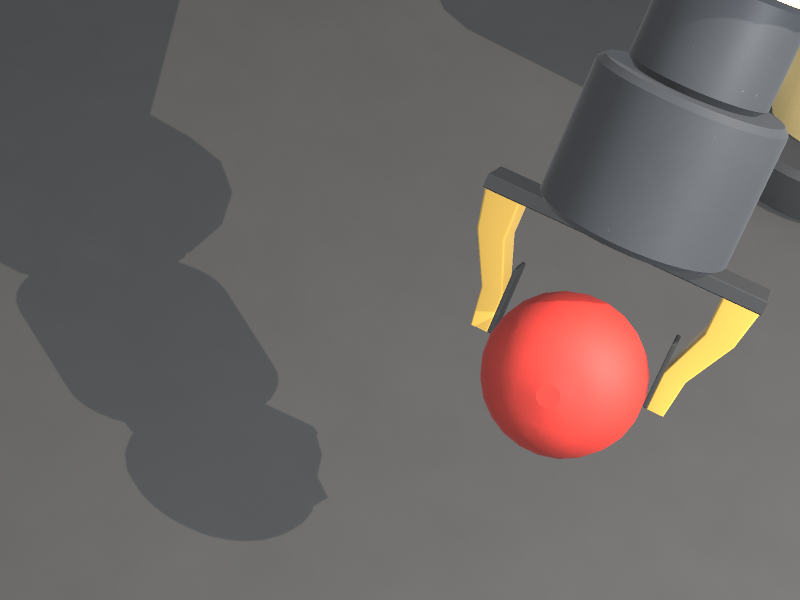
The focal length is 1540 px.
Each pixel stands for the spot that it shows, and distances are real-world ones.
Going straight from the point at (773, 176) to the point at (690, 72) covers 0.38 meters.
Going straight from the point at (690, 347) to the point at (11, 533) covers 0.33 meters.
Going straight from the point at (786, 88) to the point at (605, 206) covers 0.40 meters.
